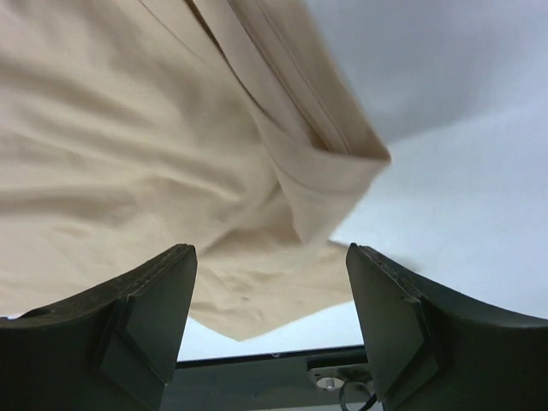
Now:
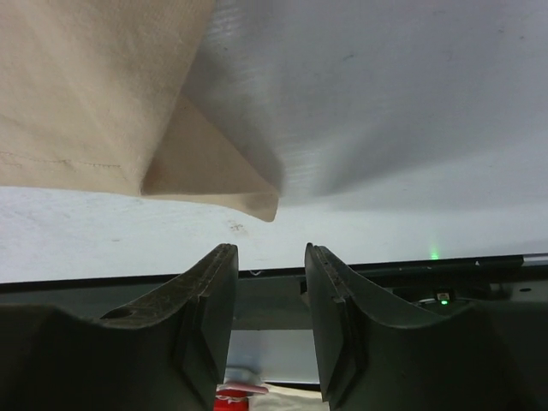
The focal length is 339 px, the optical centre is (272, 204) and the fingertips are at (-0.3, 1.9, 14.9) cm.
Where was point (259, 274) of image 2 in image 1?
[278, 356]
